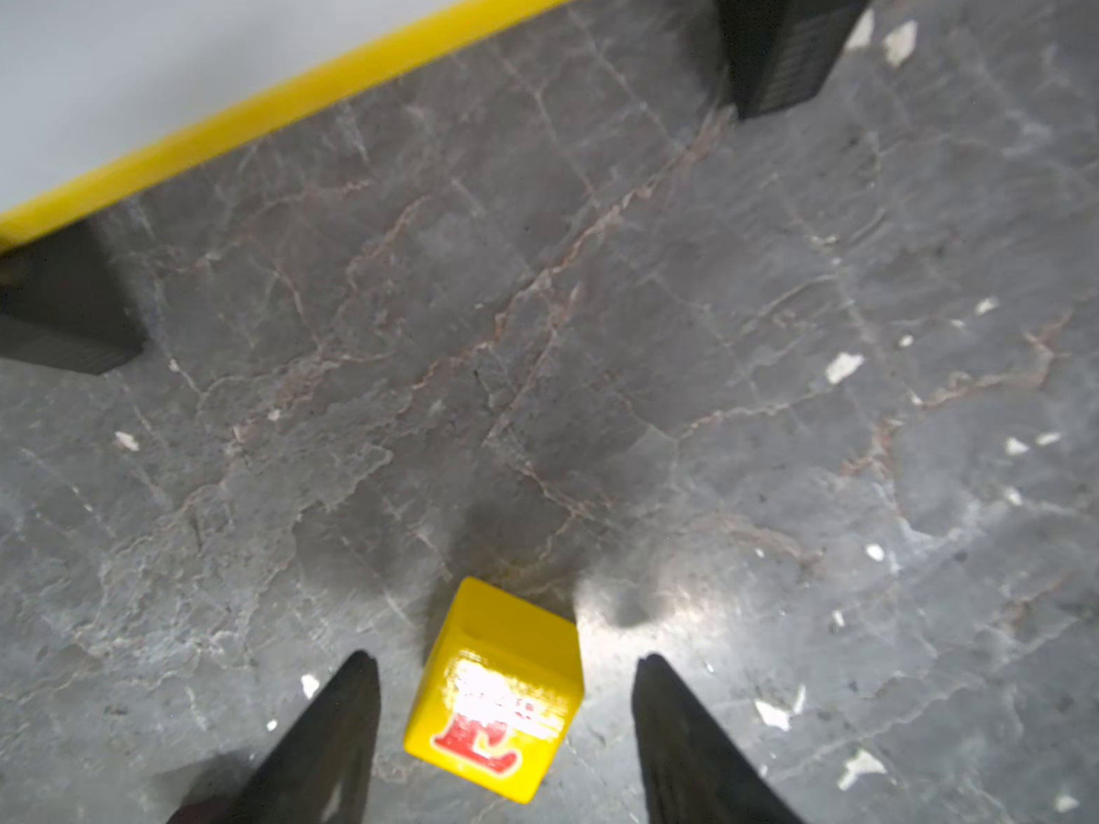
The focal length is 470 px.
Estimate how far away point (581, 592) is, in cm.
10.6
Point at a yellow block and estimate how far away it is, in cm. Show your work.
Location: (502, 682)
Opposite edges: (429, 660), (569, 723)
Span in the image = sqrt((569 - 429)**2 + (723 - 660)**2) = 154 px
Physical span ~ 2.9 cm
Depth = focal length * physical span / span in the image = 470 * 2.9 / 154 = 8.9 cm
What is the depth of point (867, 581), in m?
0.10
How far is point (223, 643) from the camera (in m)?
0.12
